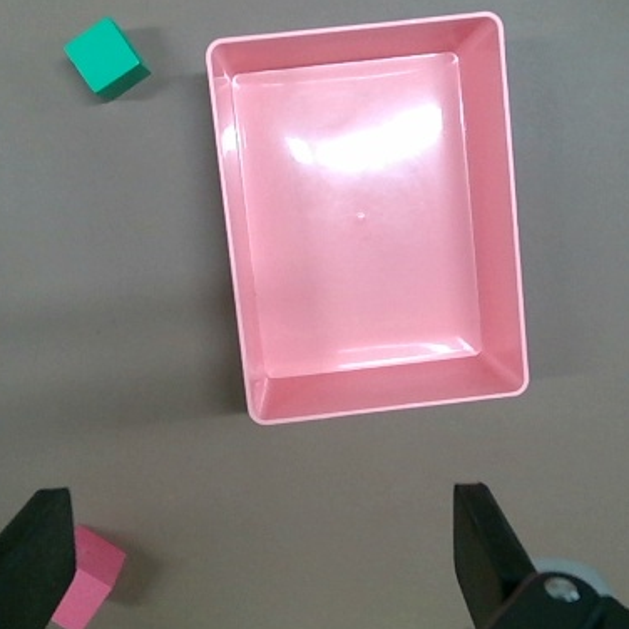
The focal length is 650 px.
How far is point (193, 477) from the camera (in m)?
0.656
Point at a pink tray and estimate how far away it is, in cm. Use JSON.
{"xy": [504, 208], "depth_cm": 55.8}
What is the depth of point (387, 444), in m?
0.656
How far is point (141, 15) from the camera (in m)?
0.603
